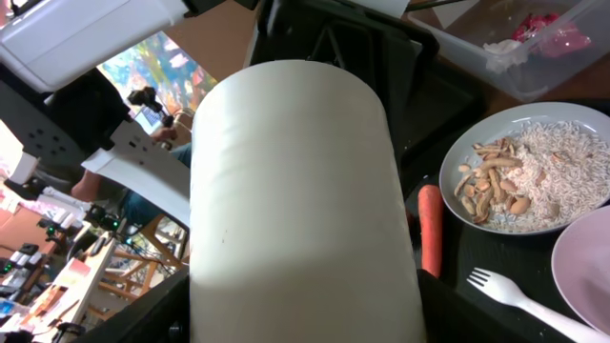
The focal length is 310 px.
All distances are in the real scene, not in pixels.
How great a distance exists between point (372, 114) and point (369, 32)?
6.7cm

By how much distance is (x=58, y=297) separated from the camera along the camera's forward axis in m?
1.656

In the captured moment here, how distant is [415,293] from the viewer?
80mm

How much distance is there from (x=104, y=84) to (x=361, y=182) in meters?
0.356

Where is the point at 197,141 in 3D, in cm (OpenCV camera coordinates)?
(-3.3, -0.9, 9.8)

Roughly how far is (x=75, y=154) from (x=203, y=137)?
0.978ft

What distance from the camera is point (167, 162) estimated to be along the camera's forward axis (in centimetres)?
38.5

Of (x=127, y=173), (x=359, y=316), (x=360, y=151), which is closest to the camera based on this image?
(x=359, y=316)

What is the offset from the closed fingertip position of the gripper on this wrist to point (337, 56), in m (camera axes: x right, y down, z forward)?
(0.016, -0.086, 0.045)

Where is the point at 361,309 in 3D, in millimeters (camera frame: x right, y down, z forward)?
(13, 31, 68)

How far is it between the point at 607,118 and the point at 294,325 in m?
0.425

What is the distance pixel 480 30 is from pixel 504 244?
45.8 cm

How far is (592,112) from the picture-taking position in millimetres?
339

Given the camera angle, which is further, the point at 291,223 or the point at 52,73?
the point at 52,73

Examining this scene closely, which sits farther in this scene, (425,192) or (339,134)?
(425,192)

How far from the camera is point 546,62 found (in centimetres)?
39.5

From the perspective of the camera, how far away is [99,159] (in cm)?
33.5

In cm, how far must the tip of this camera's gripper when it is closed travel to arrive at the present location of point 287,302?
2.8

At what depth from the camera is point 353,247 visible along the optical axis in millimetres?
74

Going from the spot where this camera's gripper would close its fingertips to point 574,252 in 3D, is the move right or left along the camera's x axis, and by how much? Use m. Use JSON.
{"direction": "right", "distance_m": 0.241}

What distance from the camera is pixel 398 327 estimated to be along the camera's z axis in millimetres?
71

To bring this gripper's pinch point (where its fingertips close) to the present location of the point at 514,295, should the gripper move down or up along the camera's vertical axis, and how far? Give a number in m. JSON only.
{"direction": "down", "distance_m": 0.088}

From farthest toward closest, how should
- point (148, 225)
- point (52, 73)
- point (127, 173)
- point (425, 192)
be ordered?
point (148, 225) > point (425, 192) > point (127, 173) > point (52, 73)

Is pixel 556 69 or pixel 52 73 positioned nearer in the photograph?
pixel 52 73

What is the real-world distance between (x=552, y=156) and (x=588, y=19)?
0.587 ft

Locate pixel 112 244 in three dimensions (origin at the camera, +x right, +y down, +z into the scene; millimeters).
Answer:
(-995, 387, 1614)

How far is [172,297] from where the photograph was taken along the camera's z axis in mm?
76
